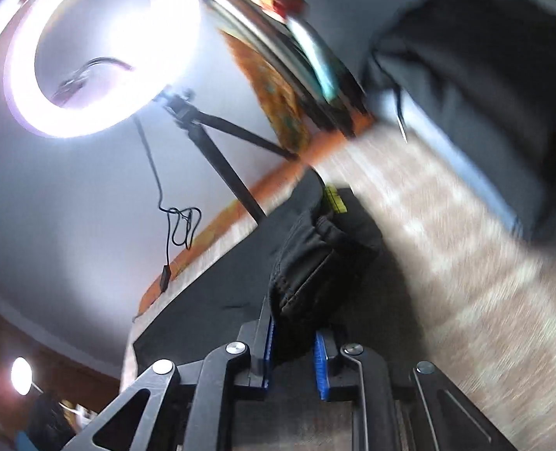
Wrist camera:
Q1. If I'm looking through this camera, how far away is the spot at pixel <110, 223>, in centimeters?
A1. About 42.8 cm

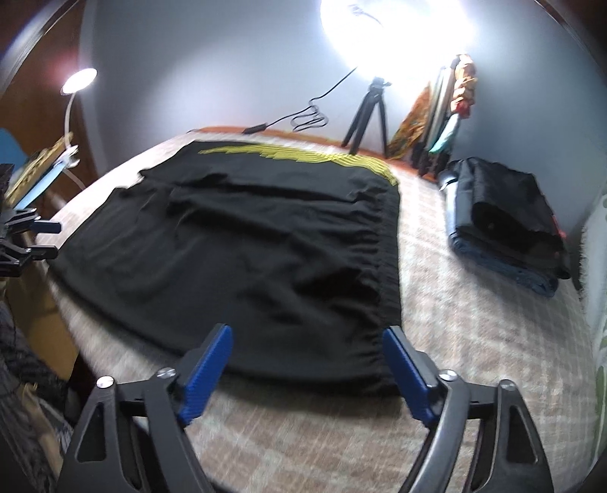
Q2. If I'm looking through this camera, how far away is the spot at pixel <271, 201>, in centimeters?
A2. About 30.1 cm

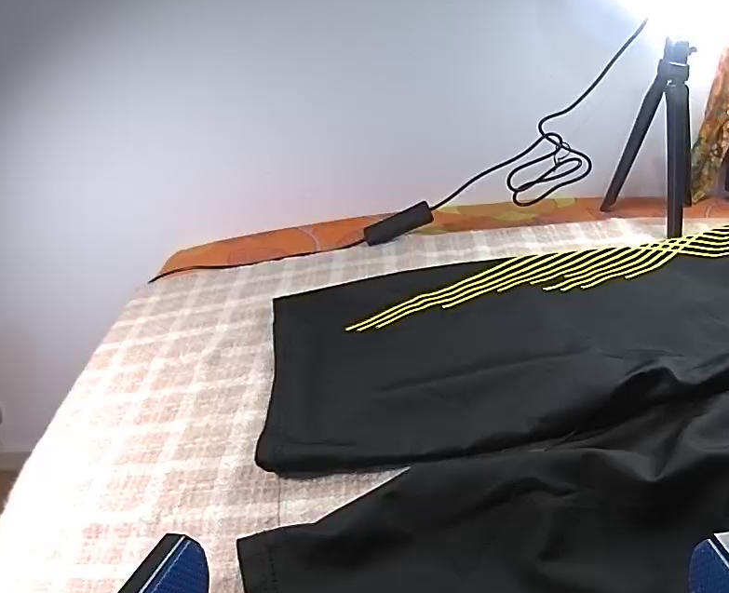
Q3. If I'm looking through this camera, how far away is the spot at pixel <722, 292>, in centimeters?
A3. About 38.8 cm

